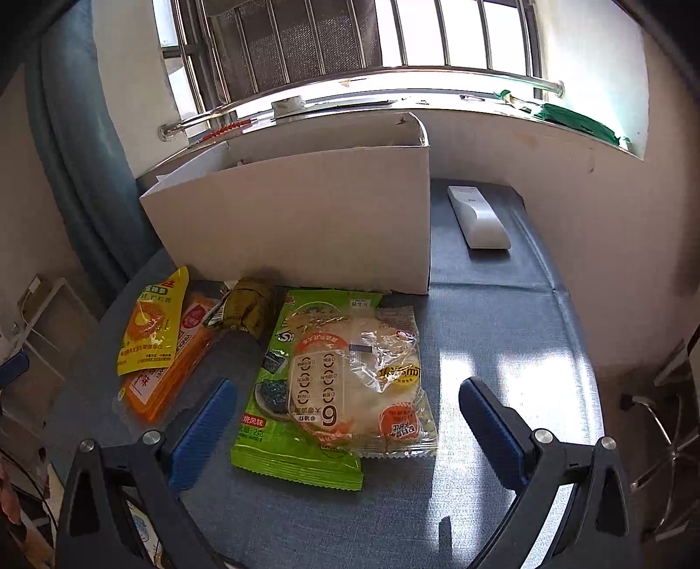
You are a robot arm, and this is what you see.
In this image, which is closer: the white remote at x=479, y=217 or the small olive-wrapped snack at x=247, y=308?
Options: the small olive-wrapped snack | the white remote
the small olive-wrapped snack
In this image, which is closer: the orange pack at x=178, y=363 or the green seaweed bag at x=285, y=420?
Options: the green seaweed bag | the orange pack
the green seaweed bag
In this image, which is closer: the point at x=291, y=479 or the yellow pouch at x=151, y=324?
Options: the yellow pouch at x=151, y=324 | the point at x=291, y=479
the point at x=291, y=479
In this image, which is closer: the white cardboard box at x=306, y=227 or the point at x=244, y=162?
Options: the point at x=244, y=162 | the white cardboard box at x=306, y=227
the white cardboard box at x=306, y=227
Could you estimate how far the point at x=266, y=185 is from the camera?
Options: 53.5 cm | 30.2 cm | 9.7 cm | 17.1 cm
17.1 cm
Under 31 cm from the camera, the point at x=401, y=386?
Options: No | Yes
Yes
